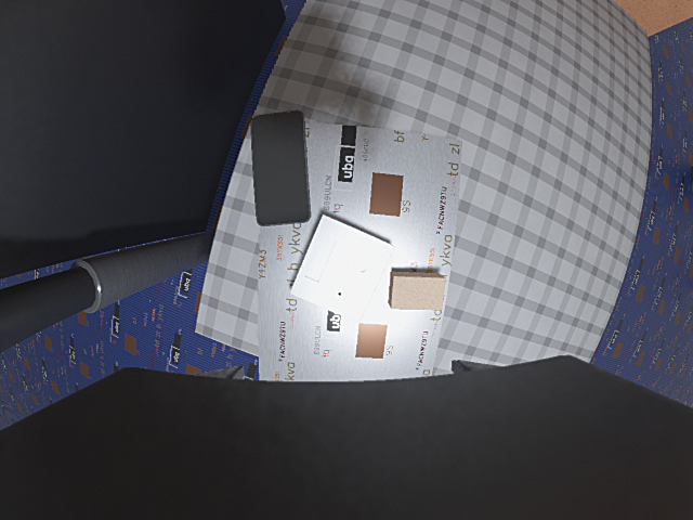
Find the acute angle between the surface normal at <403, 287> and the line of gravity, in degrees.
0

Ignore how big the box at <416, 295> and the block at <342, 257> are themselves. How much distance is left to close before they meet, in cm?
1.1

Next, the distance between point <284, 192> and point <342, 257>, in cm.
10.6

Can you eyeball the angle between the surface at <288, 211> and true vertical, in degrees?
90

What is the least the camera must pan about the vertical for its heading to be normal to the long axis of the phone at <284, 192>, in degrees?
86

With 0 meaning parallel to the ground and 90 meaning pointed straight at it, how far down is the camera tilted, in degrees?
81

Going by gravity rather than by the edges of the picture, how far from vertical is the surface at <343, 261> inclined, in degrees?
90

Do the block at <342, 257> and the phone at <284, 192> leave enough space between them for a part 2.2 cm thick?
no

